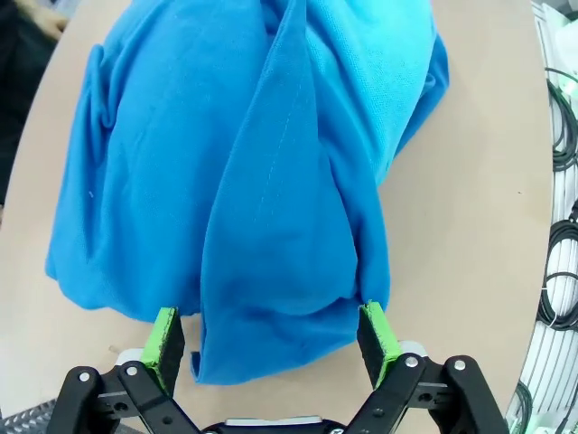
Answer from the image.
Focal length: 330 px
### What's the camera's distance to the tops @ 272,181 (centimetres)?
12.7 centimetres from the camera.

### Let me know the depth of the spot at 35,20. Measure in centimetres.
I'd estimate 37.1 centimetres.

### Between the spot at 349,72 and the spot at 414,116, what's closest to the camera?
The spot at 349,72 is closest.

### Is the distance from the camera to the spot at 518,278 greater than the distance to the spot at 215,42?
yes

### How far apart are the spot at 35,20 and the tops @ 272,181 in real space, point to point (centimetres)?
roughly 59.9 centimetres

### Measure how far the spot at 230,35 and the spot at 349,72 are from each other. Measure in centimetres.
They're about 5.8 centimetres apart.

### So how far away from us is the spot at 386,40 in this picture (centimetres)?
The depth is 14.8 centimetres.

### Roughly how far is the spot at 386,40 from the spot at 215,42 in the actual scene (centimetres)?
They're about 8.9 centimetres apart.

